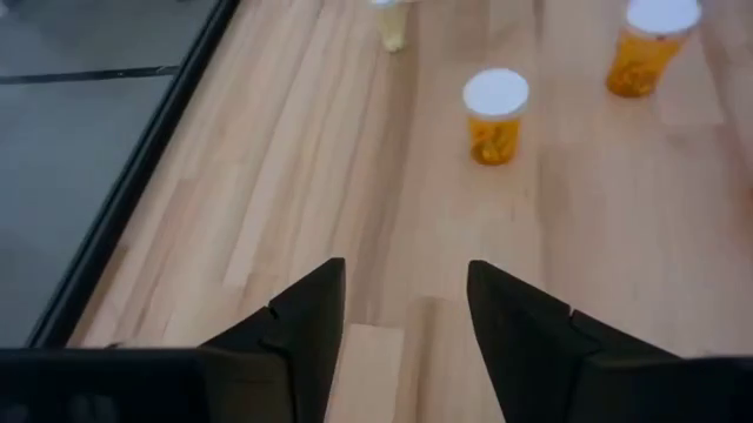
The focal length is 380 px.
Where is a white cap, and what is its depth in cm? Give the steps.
Position in the image: (495, 92)
Endpoints: (464, 94), (527, 94)
Size in the image = 527 - 464 = 63 px
True size ≈ 4.4 cm
Distance from the camera = focal length * true size / size in the image = 380 * 4.4 / 63 = 26.5 cm
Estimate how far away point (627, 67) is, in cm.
30.4
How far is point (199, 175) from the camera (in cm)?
39.1
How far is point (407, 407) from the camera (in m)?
0.248
